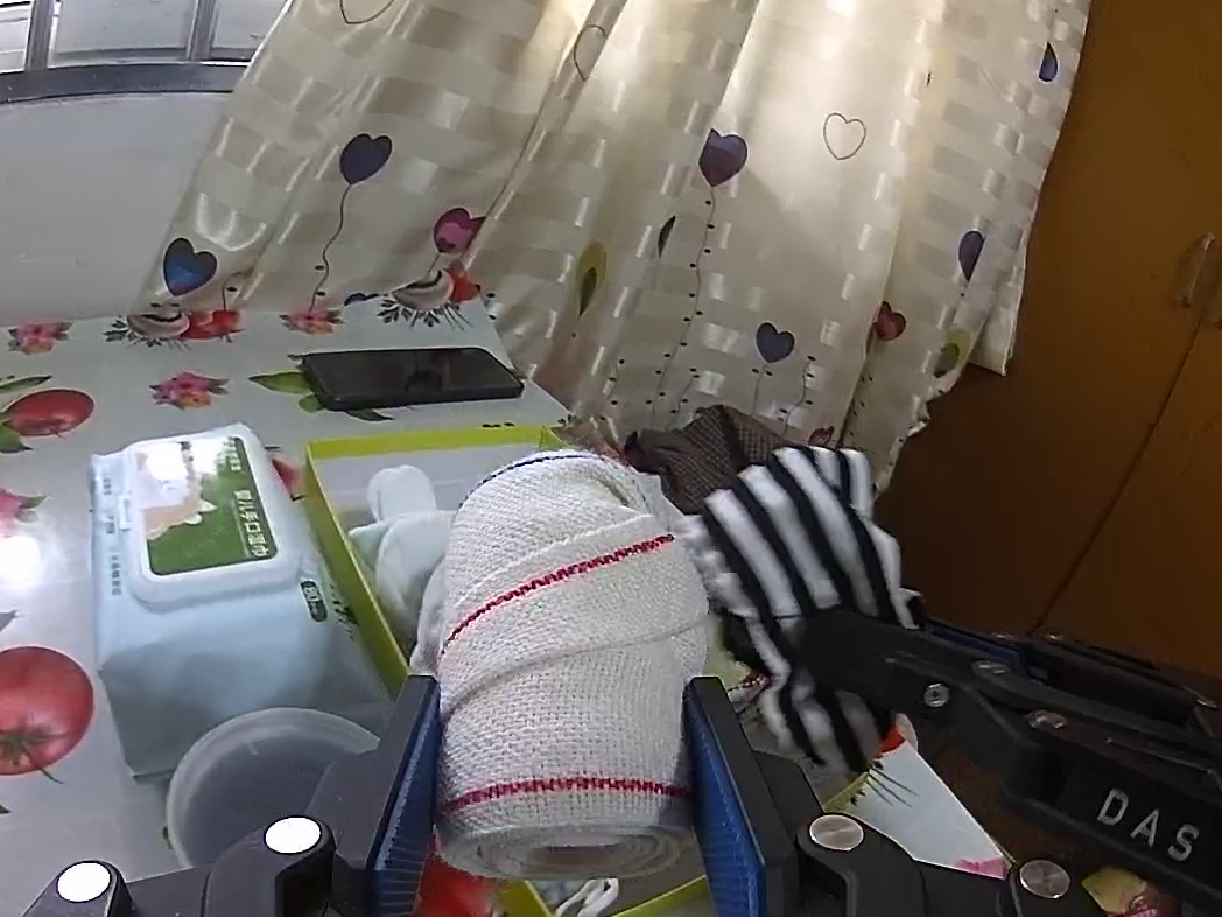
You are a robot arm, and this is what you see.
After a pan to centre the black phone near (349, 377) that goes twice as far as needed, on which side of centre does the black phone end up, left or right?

right

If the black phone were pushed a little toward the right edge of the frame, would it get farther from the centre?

no

